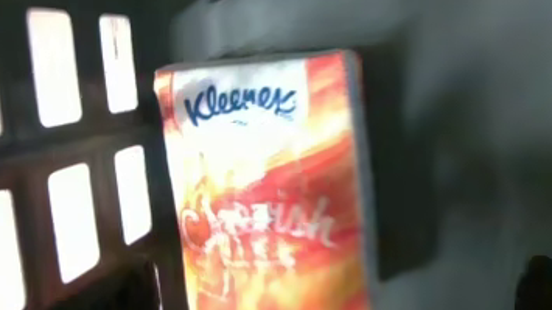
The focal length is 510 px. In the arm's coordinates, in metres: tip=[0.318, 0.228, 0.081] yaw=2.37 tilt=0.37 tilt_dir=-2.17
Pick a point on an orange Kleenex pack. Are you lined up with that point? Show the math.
Orange Kleenex pack: pixel (268, 190)
Spot straight below the gripper: (337, 230)
Offset right in the picture: about -0.017 m
Offset up in the picture: about 0.010 m
Picture right, in the arm's axes = (cos(yaw), sin(yaw)) = (cos(2.37), sin(2.37)) = (-0.717, 0.697)
Picture up, in the arm's axes = (-sin(yaw), cos(yaw)) = (-0.697, -0.717)
Move = offset right * picture right + offset up * picture up = -0.017 * (-0.717, 0.697) + 0.010 * (-0.697, -0.717) = (0.005, -0.019) m
New position = tip + move = (0.318, 0.228) + (0.005, -0.019) = (0.323, 0.209) m
Length of the move = sqrt(0.005^2 + (-0.019)^2) = 0.01965 m
Lined up (within 0.02 m)? 0.01965 < 0.02, so yes
